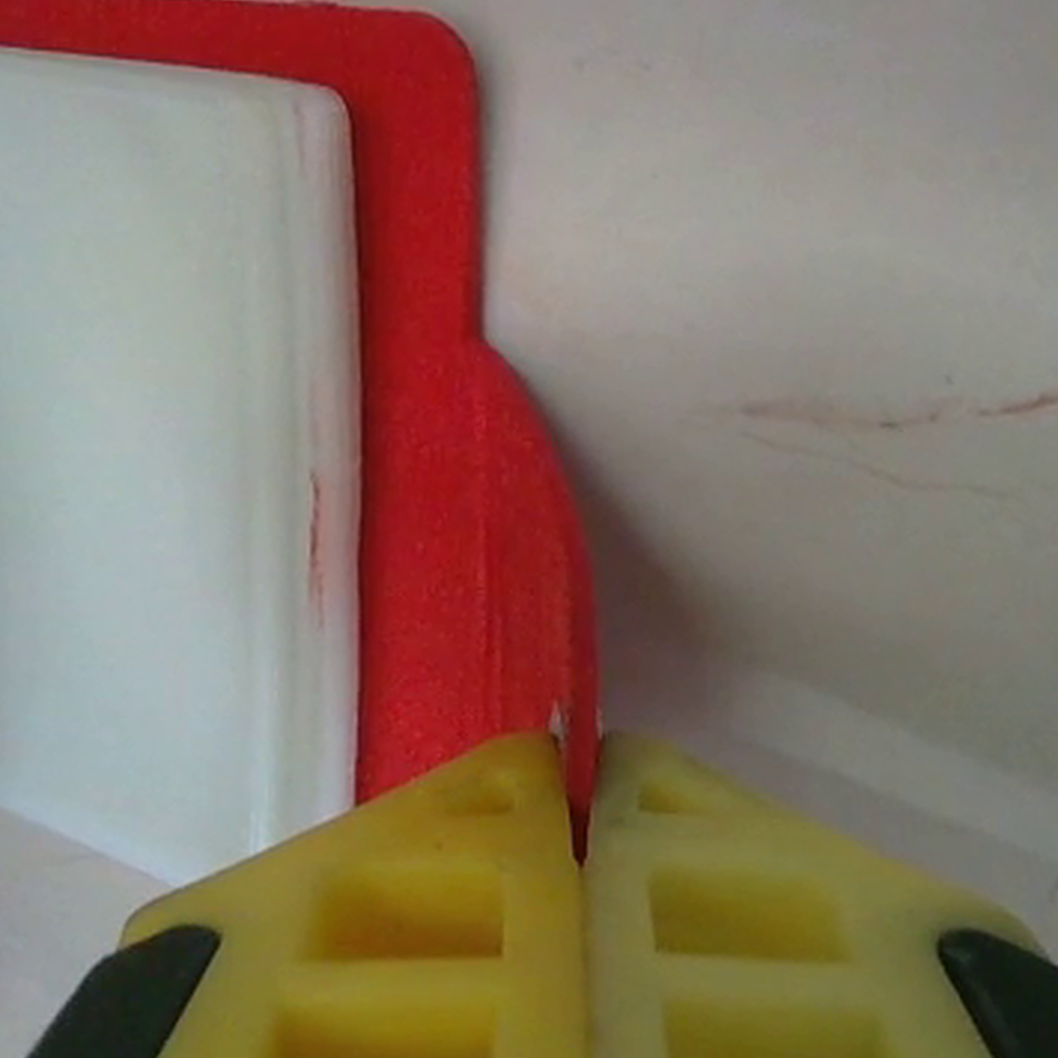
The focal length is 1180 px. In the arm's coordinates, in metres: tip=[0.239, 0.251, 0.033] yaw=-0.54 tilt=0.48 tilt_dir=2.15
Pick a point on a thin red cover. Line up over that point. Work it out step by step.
Thin red cover: pixel (472, 567)
Going straight down, the gripper lands at: (675, 676)
Offset right in the picture ≈ -0.020 m
Offset up in the picture ≈ 0.009 m
Picture right, in the arm's axes = (cos(yaw), sin(yaw)) = (cos(-0.54), sin(-0.54)) = (0.858, -0.514)
Picture up, in the arm's axes = (-sin(yaw), cos(yaw)) = (0.514, 0.858)
Move = offset right · picture right + offset up · picture up = -0.020 · (0.858, -0.514) + 0.009 · (0.514, 0.858) = (-0.013, 0.018) m
Target = tip + move = (0.239, 0.251) + (-0.013, 0.018) = (0.226, 0.269) m
Length of the move = √((-0.013)² + 0.018²) = 0.022 m
Lined up before moving (within 0.02 m)? 0.022 ≥ 0.02, so no
